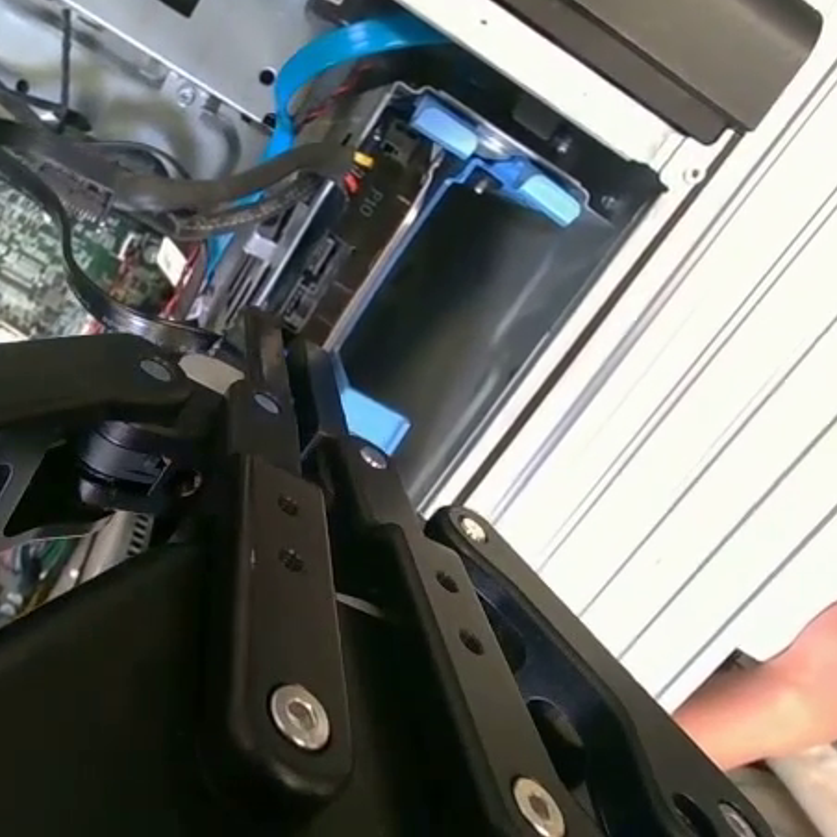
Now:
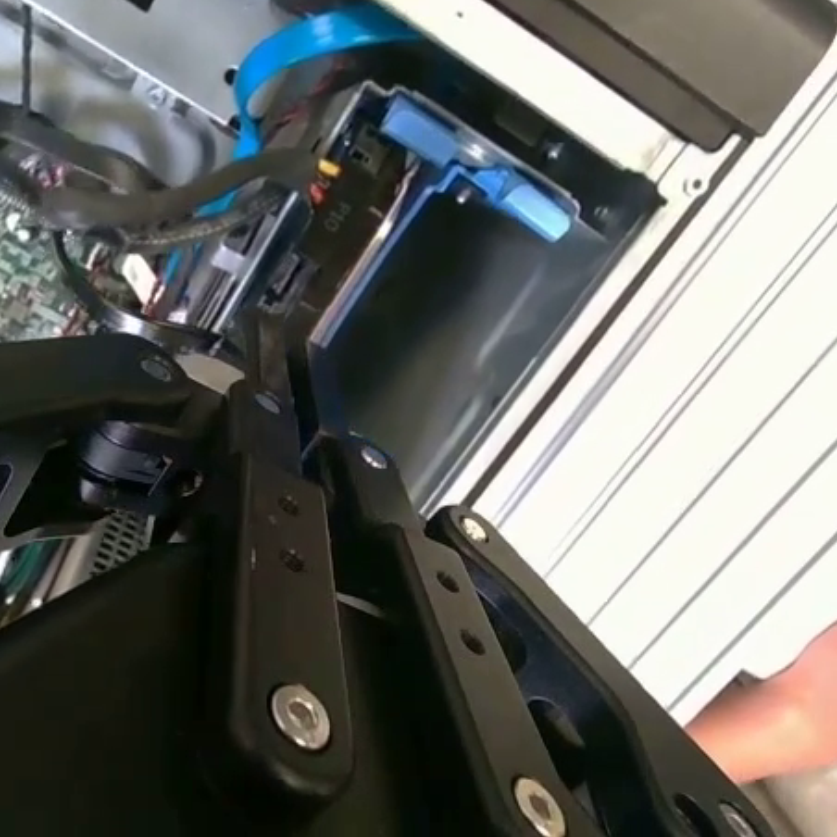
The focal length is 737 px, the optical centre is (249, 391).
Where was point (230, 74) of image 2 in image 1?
[266, 76]
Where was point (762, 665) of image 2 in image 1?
[757, 648]
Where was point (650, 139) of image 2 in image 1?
[654, 133]
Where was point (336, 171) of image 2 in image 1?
[369, 162]
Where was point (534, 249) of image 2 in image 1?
[546, 234]
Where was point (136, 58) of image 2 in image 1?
[176, 60]
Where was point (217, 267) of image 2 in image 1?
[249, 254]
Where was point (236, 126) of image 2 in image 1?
[270, 123]
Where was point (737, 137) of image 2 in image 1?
[731, 132]
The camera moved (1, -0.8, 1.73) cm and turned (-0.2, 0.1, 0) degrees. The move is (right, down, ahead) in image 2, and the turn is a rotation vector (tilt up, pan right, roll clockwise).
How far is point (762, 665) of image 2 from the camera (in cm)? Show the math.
Match in image 1: (757, 648)
Lens distortion: too large to triangulate
Depth ≈ 51.4 cm
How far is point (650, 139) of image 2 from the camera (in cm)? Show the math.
Match in image 1: (654, 133)
Lens distortion: small
With the camera's turn undone = (654, 133) rotated by (0.2, -0.1, 0) degrees = (653, 130)
Parallax in y = 130 − 139 = -9 px, too small to triangulate
Depth ≈ 15.0 cm
